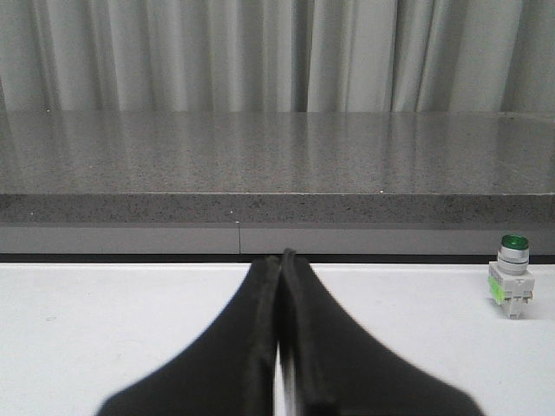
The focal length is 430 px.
The depth of pixel column 503, row 15 minus the depth of pixel column 13, row 337 comes out to 65.0 centimeters.
When pixel column 101, row 364 and pixel column 447, row 311 are compared by camera distance, the farther is pixel column 447, row 311.
Looking through the camera, pixel column 133, row 26 is about 103.8 centimeters away.
From the viewpoint of this photo, pixel column 350, row 347 is 7.0 centimeters away.
The real-world distance between pixel column 13, row 337 and pixel column 133, row 26 is approximately 84.0 centimeters.
Pixel column 292, row 56 lies at roughly 106.0 centimeters from the camera.
Measured in 3D, the distance from pixel column 292, row 56 to pixel column 447, row 311 is 77.7 centimeters.
